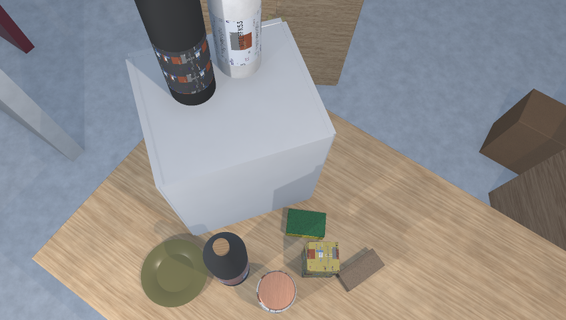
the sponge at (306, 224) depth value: 1007mm
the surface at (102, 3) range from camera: 2516mm
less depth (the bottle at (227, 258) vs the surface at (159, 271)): the bottle at (227, 258)
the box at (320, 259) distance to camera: 881mm
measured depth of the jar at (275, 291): 837mm
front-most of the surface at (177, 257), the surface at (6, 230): the surface at (177, 257)
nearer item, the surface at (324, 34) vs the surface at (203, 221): the surface at (203, 221)
